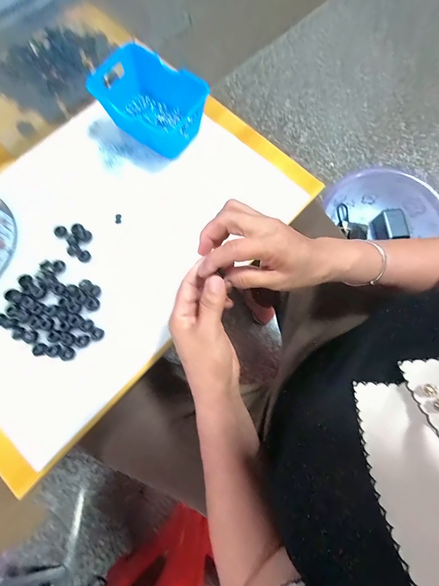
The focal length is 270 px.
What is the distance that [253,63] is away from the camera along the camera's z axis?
1073mm

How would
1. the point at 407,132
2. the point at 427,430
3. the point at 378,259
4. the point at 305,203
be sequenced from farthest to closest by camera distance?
the point at 407,132
the point at 305,203
the point at 378,259
the point at 427,430

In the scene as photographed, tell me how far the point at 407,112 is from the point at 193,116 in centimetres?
109.1

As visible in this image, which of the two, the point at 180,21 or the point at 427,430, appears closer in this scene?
the point at 427,430

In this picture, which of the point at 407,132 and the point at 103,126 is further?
the point at 407,132

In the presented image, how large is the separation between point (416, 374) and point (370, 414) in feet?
0.152

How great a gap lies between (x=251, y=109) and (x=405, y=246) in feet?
3.224

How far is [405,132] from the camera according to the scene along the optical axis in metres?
1.029

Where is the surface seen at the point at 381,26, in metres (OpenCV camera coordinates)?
(0.667, -1.098, 1.105)

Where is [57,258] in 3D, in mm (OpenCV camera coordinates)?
(-231, -48, 382)

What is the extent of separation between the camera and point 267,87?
1.056m

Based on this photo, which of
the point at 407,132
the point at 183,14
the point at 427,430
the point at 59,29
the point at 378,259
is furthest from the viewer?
the point at 183,14

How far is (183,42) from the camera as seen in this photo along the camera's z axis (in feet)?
4.466

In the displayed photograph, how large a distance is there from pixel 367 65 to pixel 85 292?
1.413 m

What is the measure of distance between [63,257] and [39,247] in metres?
0.044

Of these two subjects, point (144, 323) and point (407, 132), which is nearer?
point (144, 323)

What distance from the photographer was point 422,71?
108.0 centimetres

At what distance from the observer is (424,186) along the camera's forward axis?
63.0 cm

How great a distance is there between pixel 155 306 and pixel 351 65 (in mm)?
1290

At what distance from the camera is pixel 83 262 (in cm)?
38.4

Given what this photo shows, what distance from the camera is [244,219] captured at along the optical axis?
245mm

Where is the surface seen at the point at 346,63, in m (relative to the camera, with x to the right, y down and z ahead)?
(0.505, -0.912, 1.067)

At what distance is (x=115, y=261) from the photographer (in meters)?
0.402
